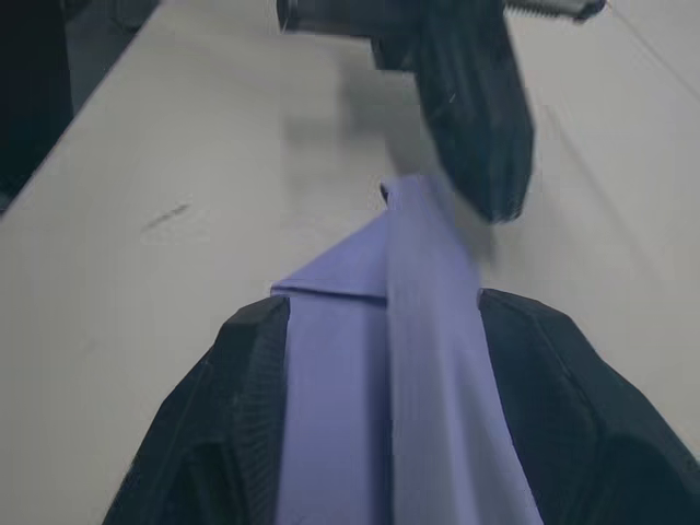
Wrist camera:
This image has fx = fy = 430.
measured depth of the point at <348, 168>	17 centimeters
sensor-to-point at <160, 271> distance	12 centimeters
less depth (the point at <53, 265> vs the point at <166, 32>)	the point at <53, 265>
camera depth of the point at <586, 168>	21 centimeters
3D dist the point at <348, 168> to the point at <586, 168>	13 centimeters
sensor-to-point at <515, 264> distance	16 centimeters
